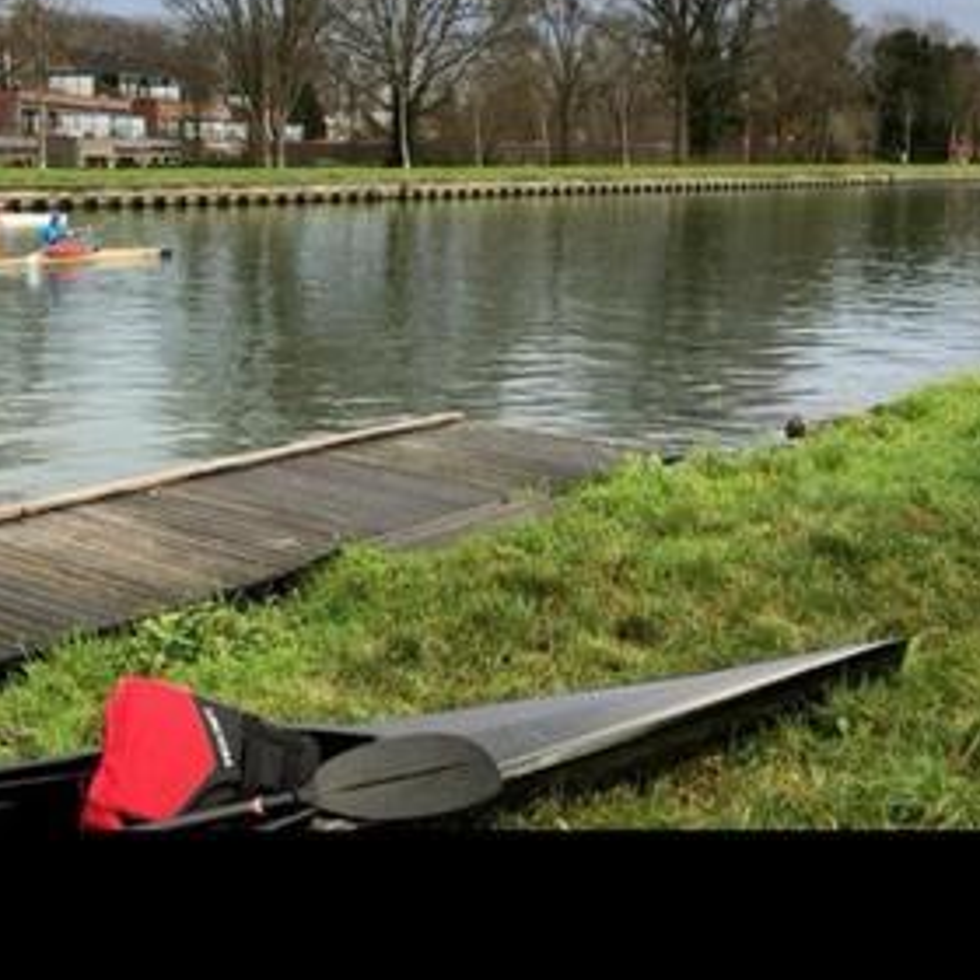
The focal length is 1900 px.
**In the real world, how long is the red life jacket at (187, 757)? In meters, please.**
about 0.527 m

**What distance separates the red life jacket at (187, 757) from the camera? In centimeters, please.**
about 454.4 cm

